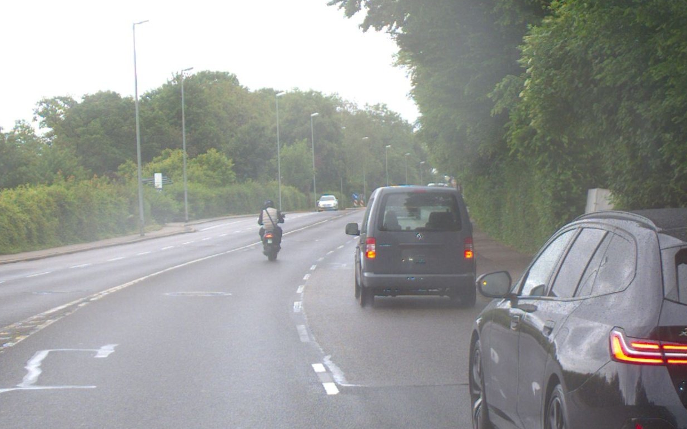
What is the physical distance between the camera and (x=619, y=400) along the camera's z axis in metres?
7.91

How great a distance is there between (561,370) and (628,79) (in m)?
21.2

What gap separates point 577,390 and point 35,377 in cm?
943

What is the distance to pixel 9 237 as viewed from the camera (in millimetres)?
64821

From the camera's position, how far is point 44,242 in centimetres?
6756

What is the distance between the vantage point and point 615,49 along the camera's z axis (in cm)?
2883

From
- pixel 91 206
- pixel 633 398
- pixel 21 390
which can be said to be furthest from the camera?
pixel 91 206

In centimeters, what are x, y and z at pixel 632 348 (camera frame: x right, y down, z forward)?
(115, 53, 758)

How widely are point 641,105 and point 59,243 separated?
4349cm

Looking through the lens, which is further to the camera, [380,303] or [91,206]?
[91,206]

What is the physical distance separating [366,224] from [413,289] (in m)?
2.41

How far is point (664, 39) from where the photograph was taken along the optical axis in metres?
25.9

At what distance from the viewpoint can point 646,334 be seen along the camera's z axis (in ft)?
25.0

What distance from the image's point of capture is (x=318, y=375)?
54.5 ft

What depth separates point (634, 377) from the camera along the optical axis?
296 inches

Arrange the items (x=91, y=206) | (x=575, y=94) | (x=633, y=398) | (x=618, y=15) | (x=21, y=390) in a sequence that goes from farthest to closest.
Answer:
(x=91, y=206)
(x=575, y=94)
(x=618, y=15)
(x=21, y=390)
(x=633, y=398)

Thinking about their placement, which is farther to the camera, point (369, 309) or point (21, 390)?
point (369, 309)

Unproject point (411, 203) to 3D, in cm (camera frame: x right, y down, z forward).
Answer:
(99, -16, 2764)

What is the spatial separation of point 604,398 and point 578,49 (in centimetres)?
2222

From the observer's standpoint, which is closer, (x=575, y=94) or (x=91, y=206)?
(x=575, y=94)

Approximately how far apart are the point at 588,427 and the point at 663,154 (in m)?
21.2

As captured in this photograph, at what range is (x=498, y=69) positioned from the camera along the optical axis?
1837 inches

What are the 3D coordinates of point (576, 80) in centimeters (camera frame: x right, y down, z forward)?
(356, -204, 2932)
